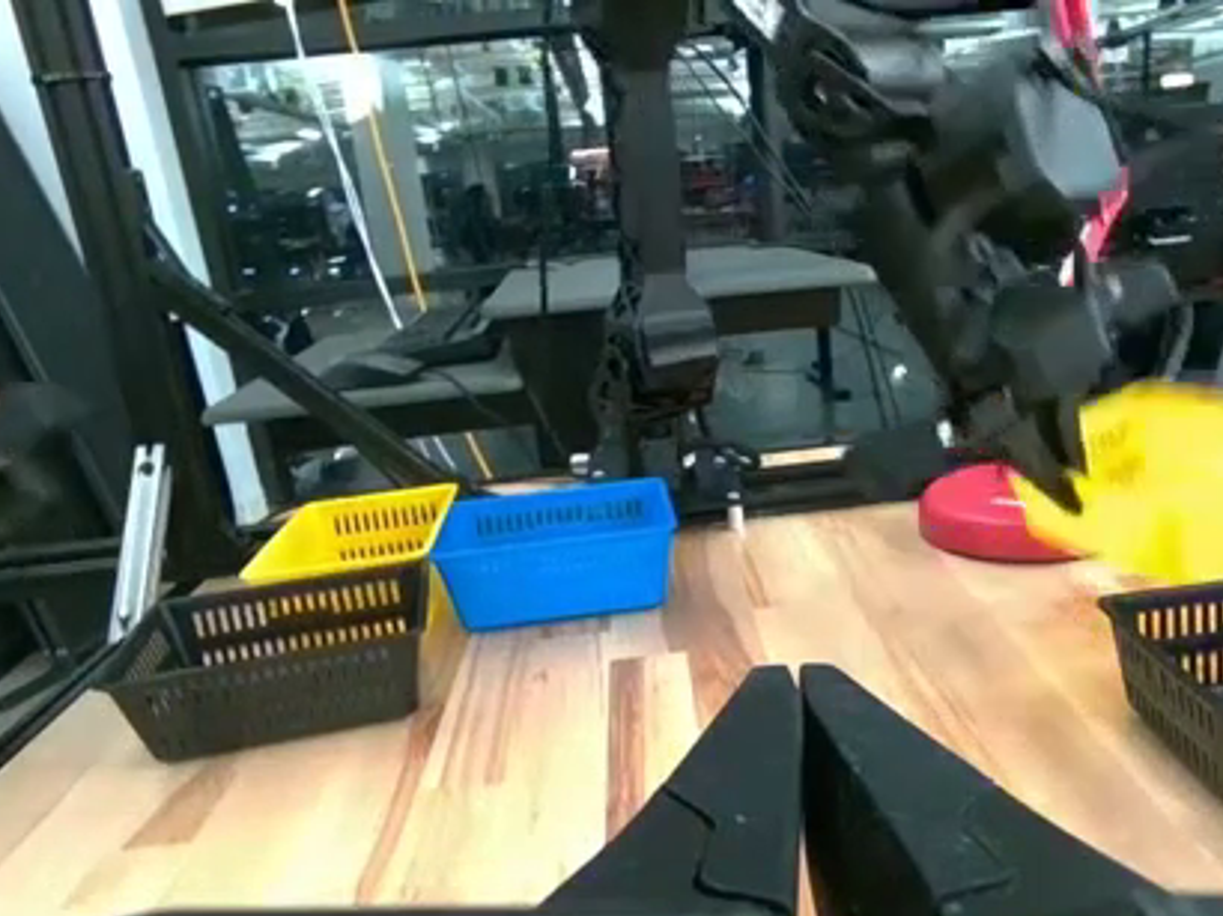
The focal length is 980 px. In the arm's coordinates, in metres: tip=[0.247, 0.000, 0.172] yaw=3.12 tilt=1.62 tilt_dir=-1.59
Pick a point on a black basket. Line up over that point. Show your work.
Black basket: at (258, 666)
Where the gripper would land: below the picture
Offset right in the picture ≈ -0.242 m
Offset up in the picture ≈ 0.332 m
Picture right, in the arm's axes = (cos(yaw), sin(yaw)) = (cos(3.12), sin(3.12)) = (-1.000, 0.022)
Picture up, in the arm's axes = (-sin(yaw), cos(yaw)) = (-0.022, -1.000)
Move = offset right * picture right + offset up * picture up = -0.242 * (-1.000, 0.022) + 0.332 * (-0.022, -1.000) = (0.235, -0.337) m
Goal = tip + move = (0.247, 0.000) + (0.235, -0.337) = (0.482, -0.337) m
Distance to move = sqrt(0.235^2 + (-0.337)^2) = 0.411 m
Lined up before moving (within 0.02 m)? 0.411 >= 0.02, so no
